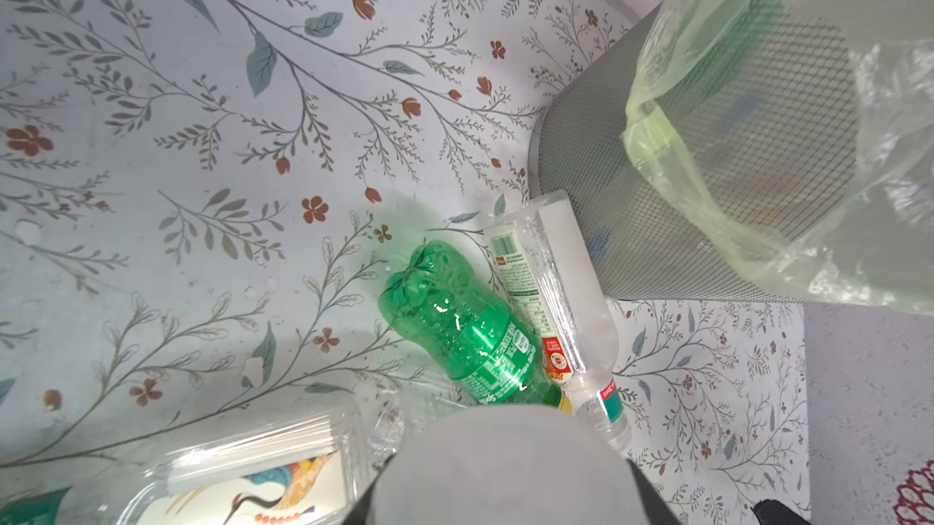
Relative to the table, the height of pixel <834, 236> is 22 centimetres.
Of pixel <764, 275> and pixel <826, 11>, pixel <764, 275> is lower.
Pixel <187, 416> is 0 centimetres above the table.
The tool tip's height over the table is 20 centimetres.
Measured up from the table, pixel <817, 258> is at 21 centimetres.
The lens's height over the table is 28 centimetres.
